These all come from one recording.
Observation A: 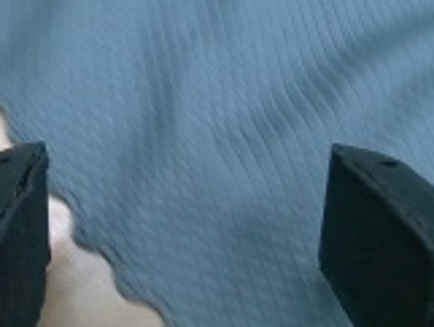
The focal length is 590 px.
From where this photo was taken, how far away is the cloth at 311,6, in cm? about 15.5 cm
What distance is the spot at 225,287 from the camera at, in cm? about 11.1 cm
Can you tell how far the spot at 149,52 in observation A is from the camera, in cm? about 13.8 cm
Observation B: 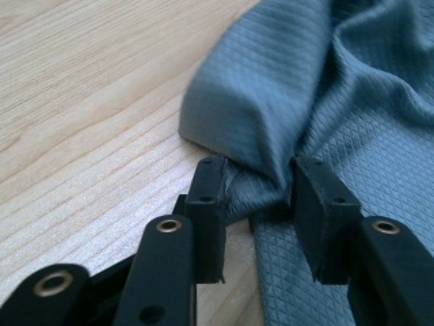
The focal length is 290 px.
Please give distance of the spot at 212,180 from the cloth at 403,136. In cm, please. about 8.1 cm
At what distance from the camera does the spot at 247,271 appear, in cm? about 9.6 cm
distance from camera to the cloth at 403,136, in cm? about 11.2 cm
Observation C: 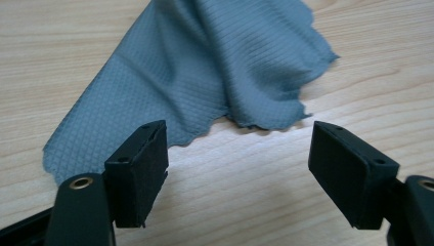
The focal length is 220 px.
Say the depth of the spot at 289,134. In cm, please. about 13.1 cm
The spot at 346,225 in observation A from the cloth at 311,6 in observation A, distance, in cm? about 8.0 cm
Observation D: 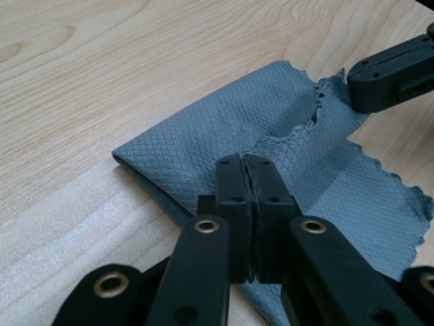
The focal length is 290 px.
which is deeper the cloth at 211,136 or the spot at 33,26 the spot at 33,26
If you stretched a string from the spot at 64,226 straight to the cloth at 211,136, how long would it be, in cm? about 7.5 cm
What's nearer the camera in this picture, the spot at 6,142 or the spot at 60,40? the spot at 6,142
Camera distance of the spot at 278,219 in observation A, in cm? about 12.0 cm
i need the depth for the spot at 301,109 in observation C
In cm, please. about 13.8 cm
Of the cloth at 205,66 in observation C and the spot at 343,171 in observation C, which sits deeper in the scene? the cloth at 205,66 in observation C
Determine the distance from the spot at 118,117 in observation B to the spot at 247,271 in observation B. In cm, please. about 9.0 cm
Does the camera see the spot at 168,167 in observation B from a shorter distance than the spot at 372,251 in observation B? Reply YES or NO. NO
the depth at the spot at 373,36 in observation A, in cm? about 15.2 cm
